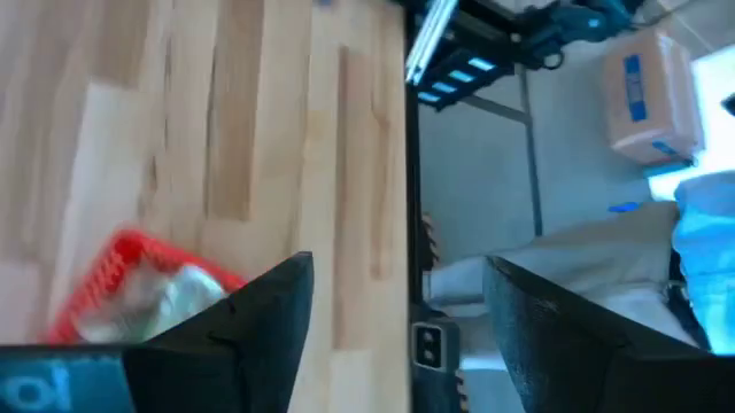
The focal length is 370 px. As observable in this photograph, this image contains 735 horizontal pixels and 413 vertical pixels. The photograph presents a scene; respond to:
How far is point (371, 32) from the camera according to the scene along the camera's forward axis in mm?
452

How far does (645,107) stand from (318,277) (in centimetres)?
231.0

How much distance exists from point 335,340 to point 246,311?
12.22 inches

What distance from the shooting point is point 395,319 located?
1.310 ft

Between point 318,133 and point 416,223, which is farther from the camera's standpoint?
point 416,223

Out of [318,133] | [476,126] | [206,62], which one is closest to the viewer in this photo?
[206,62]

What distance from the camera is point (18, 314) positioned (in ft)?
0.815

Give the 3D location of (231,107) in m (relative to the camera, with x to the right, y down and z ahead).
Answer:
(-0.129, -0.095, 0.345)

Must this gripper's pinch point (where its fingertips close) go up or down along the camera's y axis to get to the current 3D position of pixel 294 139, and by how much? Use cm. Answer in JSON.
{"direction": "up", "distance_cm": 9.0}

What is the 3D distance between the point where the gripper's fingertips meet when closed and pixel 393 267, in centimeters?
30.3

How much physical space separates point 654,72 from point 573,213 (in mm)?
919

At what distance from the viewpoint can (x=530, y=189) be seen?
1.706m

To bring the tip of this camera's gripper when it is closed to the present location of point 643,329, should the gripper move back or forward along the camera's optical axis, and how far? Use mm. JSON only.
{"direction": "back", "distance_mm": 45}

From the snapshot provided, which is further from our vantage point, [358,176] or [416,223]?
[416,223]

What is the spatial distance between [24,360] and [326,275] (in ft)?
1.102

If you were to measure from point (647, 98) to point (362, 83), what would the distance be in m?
2.201

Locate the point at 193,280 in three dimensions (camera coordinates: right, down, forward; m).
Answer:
(-0.128, 0.051, 0.267)

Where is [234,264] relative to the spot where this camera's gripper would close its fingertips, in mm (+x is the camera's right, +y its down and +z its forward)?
(-128, 29, 214)

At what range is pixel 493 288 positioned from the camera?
0.333 feet

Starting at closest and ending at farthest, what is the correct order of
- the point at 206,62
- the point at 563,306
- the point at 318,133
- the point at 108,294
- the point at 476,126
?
the point at 563,306, the point at 108,294, the point at 206,62, the point at 318,133, the point at 476,126

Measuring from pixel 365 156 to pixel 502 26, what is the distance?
1.174 feet

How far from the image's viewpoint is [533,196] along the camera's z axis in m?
1.710

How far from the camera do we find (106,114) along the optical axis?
292 mm

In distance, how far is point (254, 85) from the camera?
14.16 inches

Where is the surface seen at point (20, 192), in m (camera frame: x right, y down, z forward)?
(-0.245, -0.012, 0.258)

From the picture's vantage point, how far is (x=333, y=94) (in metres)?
0.407

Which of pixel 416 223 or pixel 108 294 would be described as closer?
pixel 108 294
